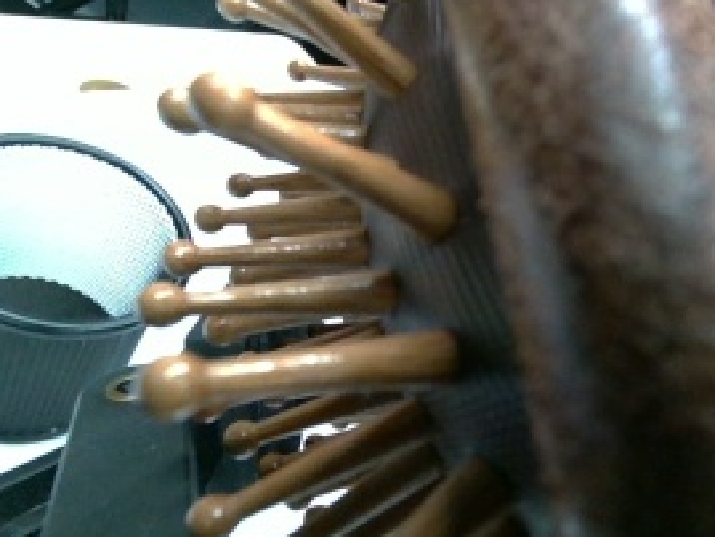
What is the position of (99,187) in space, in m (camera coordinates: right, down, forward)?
(-0.106, -0.033, 0.254)

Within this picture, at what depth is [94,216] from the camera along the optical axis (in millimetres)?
264

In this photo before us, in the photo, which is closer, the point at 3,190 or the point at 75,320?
the point at 3,190

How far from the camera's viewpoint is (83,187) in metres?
0.254

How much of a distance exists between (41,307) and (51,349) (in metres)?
0.091

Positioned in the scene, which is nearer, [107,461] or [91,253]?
[107,461]

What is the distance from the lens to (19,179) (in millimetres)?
242

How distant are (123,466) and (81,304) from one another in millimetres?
250

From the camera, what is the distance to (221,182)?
0.417 meters

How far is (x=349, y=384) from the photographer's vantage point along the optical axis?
0.200ft

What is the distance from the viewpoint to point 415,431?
0.071 meters

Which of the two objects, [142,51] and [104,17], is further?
[104,17]

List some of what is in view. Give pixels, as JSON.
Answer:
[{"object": "mesh cup", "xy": [19, 285]}]

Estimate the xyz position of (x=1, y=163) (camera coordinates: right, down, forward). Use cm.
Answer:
(-13.1, -3.9, 23.1)

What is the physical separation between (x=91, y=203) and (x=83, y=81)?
22.6 cm

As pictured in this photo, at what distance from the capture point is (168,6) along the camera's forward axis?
877 mm

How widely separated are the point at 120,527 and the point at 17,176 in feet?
0.705

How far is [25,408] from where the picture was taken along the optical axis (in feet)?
0.797
